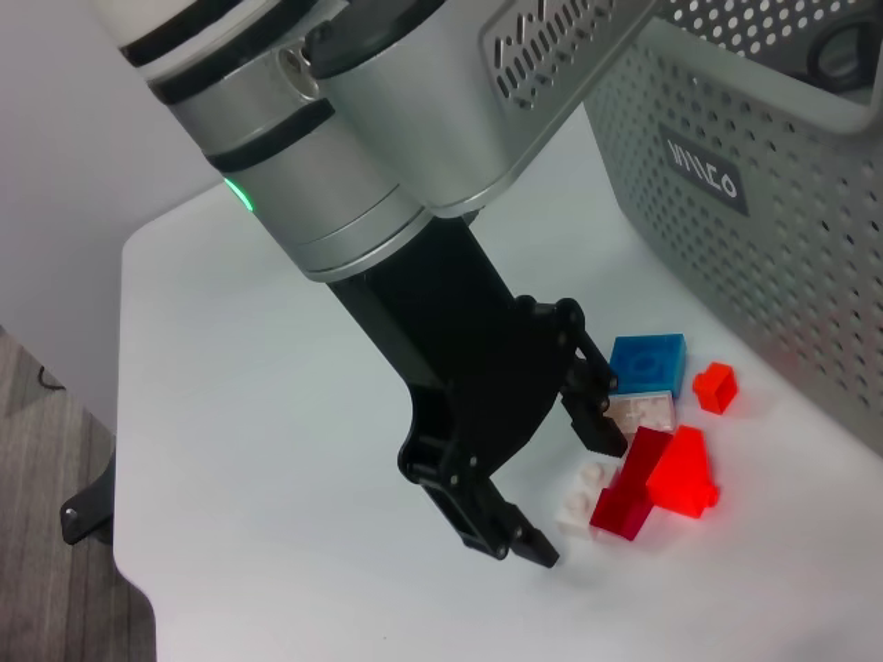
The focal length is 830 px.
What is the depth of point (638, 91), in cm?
32.8
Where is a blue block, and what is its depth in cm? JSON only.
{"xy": [649, 364], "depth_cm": 37.7}
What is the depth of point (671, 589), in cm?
31.1
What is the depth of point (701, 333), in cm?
39.1
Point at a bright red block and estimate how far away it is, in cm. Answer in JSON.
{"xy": [715, 386], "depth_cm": 34.8}
